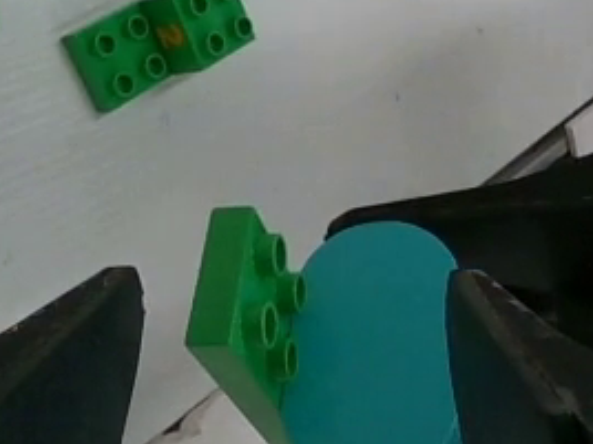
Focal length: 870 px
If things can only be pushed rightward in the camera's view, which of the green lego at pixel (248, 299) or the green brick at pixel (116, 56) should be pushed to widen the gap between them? The green lego.
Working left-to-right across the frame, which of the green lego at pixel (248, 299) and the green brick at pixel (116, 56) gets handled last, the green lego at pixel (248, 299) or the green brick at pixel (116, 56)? The green lego.
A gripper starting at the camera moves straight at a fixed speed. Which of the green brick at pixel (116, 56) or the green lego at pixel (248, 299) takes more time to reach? The green brick.
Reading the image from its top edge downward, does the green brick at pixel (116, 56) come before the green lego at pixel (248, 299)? Yes.
